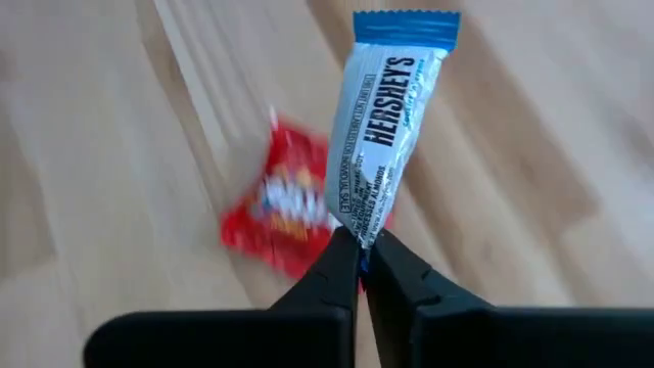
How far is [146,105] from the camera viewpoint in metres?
0.194

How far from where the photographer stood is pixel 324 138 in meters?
0.185

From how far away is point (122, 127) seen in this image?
19.0 cm

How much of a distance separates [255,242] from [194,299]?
42 mm

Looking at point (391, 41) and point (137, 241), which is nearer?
point (391, 41)

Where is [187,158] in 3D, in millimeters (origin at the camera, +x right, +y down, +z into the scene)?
(-81, -14, 184)

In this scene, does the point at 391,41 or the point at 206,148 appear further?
the point at 206,148

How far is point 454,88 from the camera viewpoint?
191 millimetres

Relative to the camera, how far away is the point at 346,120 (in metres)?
0.103

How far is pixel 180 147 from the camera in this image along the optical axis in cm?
18.6

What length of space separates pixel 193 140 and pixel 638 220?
0.240 metres

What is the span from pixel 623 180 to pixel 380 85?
16.0cm

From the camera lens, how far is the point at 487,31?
20.1 centimetres

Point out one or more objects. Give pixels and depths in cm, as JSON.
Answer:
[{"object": "blue bar", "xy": [386, 122], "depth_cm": 9.9}]

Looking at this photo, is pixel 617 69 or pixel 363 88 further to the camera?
pixel 617 69

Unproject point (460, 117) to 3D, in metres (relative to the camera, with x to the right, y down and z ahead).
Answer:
(0.071, -0.038, 0.186)

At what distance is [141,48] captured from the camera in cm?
20.4

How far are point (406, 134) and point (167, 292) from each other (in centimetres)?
14.3
